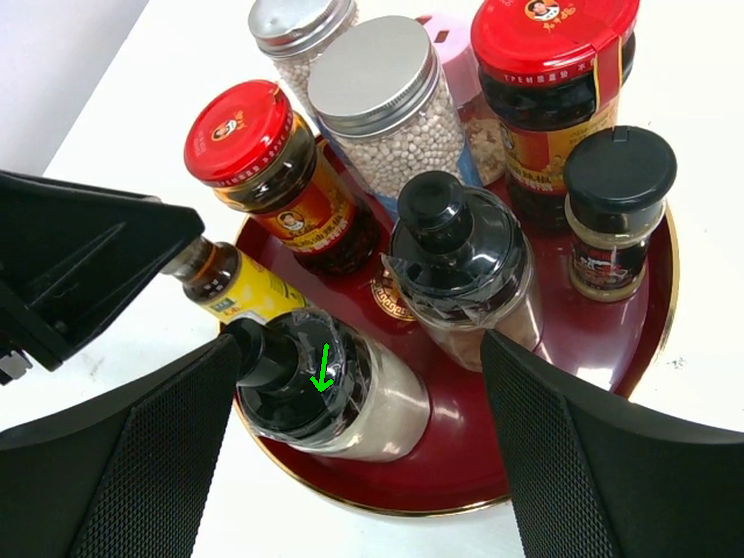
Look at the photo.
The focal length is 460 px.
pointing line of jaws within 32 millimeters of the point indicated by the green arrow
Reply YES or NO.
NO
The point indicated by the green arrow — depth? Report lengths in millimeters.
185
